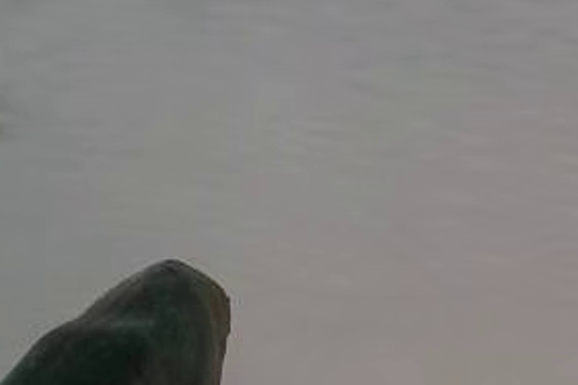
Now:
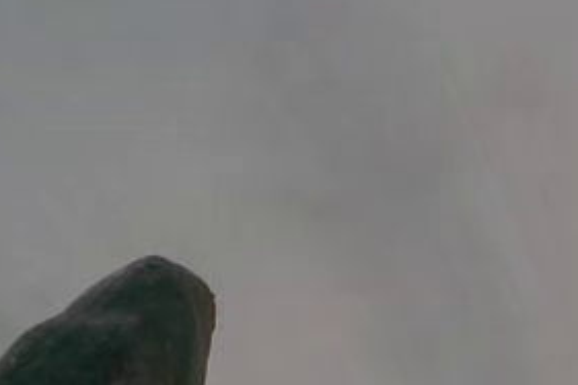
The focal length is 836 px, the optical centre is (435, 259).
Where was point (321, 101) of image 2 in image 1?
out of view
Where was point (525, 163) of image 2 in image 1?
out of view
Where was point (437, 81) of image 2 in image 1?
out of view
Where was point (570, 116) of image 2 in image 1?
out of view
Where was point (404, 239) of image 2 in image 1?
out of view
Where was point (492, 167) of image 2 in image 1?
out of view
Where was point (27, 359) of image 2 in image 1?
on the gripper
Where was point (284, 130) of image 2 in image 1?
out of view
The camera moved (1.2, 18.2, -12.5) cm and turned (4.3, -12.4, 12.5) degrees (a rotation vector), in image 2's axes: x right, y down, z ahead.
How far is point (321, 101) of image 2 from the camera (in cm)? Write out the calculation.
Match in image 1: out of view, so can't triangulate
Depth by eye ≈ 41.8 cm
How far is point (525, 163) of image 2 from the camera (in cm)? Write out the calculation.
Match in image 1: out of view, so can't triangulate
Depth by eye ≈ 45.5 cm
